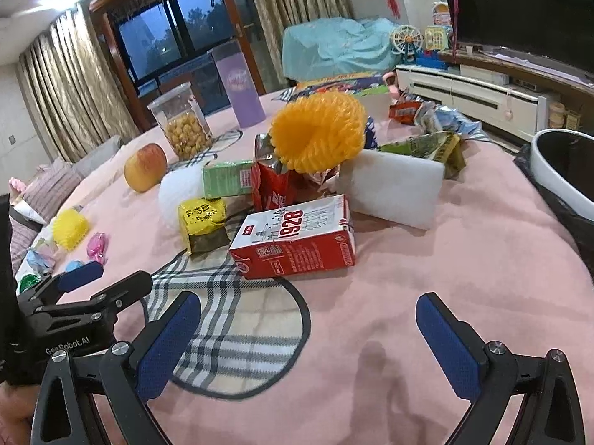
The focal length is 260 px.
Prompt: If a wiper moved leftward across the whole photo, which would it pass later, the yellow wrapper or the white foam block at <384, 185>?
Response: the yellow wrapper

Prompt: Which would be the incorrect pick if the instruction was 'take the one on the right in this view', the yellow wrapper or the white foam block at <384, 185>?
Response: the yellow wrapper

